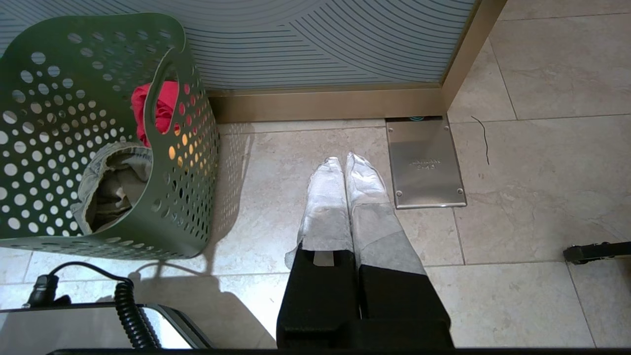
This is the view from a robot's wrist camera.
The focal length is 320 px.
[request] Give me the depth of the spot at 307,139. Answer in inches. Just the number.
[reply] 31.0
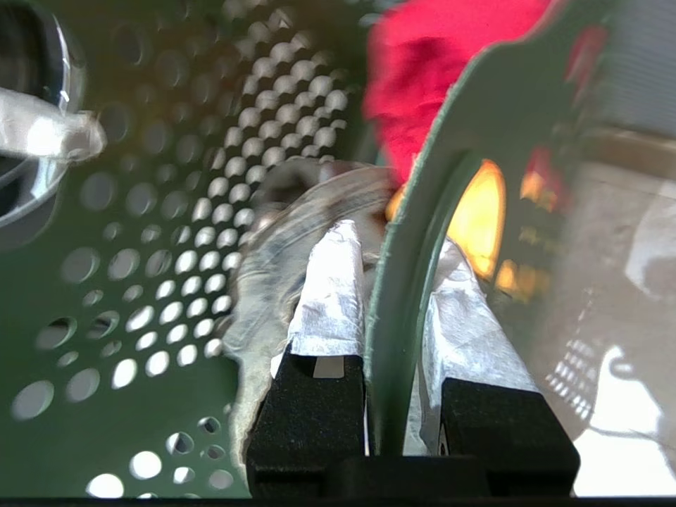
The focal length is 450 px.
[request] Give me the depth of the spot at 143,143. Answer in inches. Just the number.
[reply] 10.1
